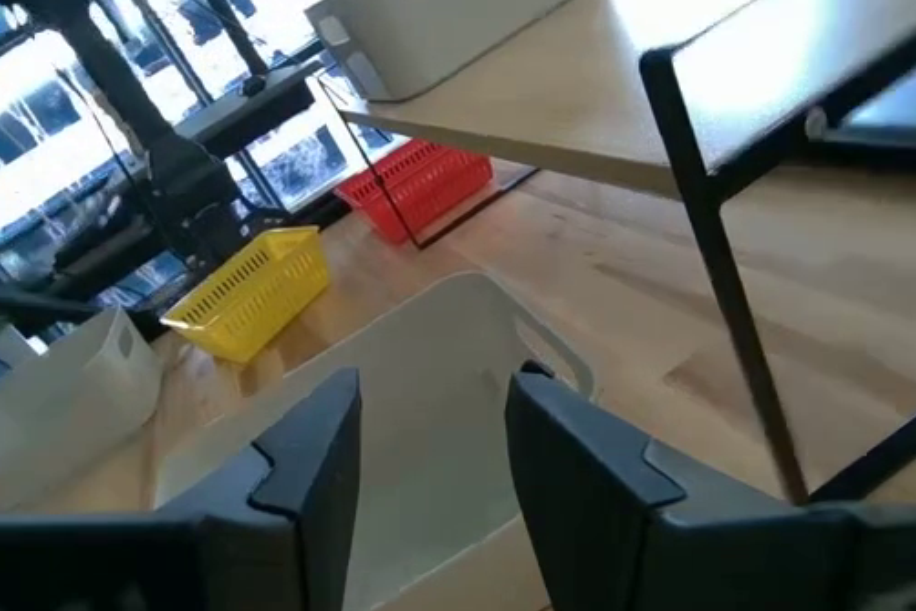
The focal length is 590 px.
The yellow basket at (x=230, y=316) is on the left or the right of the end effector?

The yellow basket at (x=230, y=316)? left.

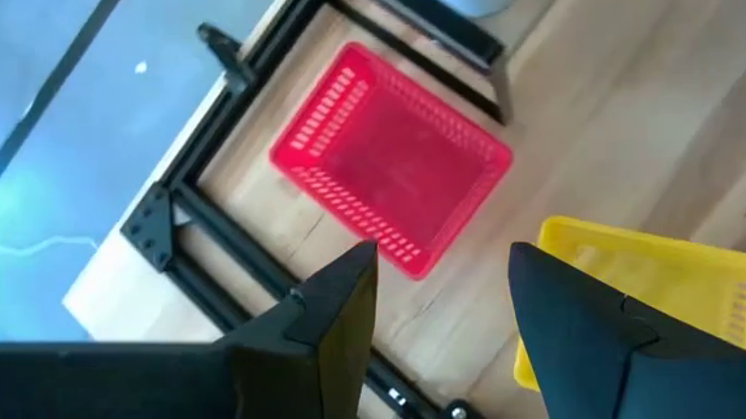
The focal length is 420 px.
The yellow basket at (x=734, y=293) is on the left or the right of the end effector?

The yellow basket at (x=734, y=293)? right.

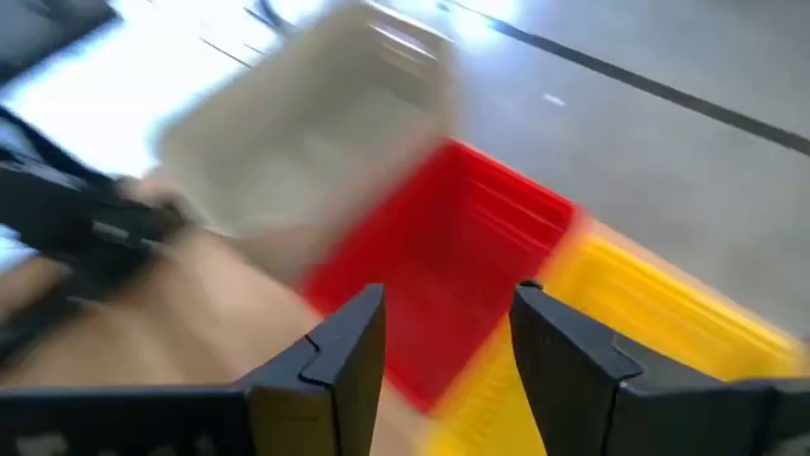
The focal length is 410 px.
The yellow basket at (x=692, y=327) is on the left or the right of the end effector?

The yellow basket at (x=692, y=327)? right.

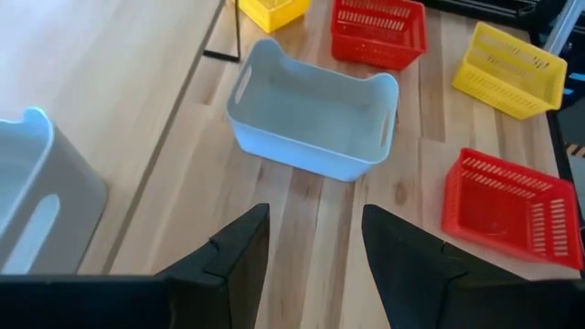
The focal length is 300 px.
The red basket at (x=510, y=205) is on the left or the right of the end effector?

The red basket at (x=510, y=205)? right.

